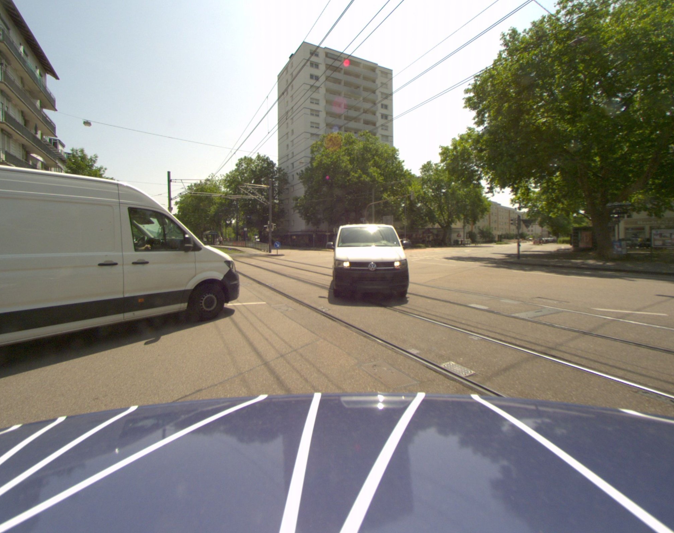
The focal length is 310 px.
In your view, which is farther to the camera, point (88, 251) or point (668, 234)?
point (668, 234)

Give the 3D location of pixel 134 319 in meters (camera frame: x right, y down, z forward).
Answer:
(-3.16, 0.81, 4.64)

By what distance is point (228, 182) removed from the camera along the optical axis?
7243 cm

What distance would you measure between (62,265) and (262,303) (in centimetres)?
447

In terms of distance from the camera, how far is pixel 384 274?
7592 mm

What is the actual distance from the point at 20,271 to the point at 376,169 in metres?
48.6

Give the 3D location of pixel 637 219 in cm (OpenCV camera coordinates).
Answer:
(5462, -886, 5925)

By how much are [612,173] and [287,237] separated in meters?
50.9

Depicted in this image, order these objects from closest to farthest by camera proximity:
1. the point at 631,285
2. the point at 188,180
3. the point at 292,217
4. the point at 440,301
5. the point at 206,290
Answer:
the point at 206,290 < the point at 440,301 < the point at 631,285 < the point at 188,180 < the point at 292,217

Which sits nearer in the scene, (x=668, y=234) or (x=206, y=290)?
(x=206, y=290)

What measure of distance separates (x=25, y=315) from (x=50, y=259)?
2.37 ft

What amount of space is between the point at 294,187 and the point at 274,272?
62.2 metres

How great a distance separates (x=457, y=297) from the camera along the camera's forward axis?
8.43 m

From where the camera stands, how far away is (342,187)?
4920cm

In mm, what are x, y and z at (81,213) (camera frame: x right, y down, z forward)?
(-3637, -746, 4064)

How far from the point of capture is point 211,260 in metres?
5.73

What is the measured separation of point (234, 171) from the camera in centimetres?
7365

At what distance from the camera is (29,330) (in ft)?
12.0

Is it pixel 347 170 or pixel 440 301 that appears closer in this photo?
pixel 440 301

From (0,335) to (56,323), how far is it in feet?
1.71

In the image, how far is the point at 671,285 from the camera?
38.1 ft

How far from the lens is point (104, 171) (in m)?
38.5

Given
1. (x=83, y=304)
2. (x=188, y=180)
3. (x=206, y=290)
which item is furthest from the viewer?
(x=188, y=180)
